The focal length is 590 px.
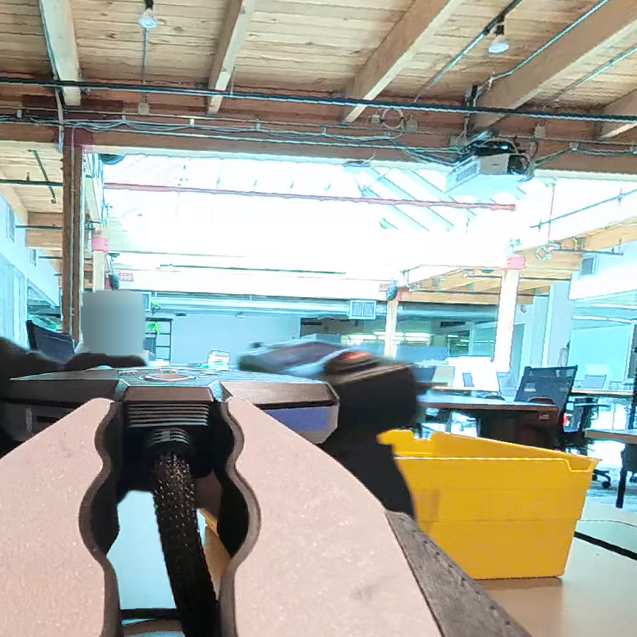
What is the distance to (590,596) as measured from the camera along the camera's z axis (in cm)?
48.7

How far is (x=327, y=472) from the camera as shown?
0.337 ft

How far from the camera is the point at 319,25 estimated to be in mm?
5080

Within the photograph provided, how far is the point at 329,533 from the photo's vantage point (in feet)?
0.29

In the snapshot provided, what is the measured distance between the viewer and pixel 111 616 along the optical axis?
6.5 centimetres

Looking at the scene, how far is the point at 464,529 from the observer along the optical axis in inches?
19.10

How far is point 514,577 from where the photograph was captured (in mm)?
509

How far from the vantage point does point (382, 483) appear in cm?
30.0

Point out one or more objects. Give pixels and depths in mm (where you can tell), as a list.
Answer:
- cable (182,533)
- bin (495,510): 495 mm
- switch (173,388): 132 mm
